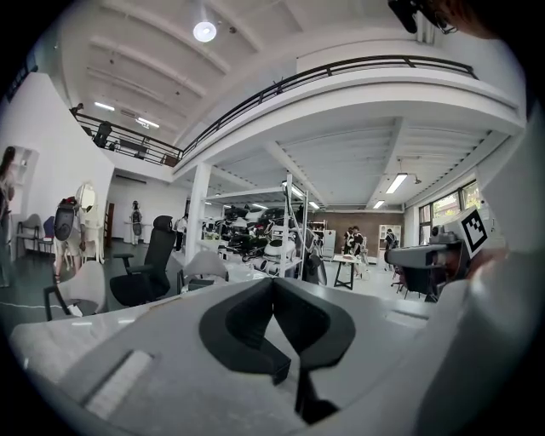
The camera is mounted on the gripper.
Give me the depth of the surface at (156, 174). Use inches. 131.0
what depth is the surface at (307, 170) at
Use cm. 307.6
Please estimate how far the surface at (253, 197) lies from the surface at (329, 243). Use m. 4.763
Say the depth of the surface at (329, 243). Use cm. 541.5
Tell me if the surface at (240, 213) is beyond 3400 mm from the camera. nope
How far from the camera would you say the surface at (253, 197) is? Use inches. 77.5
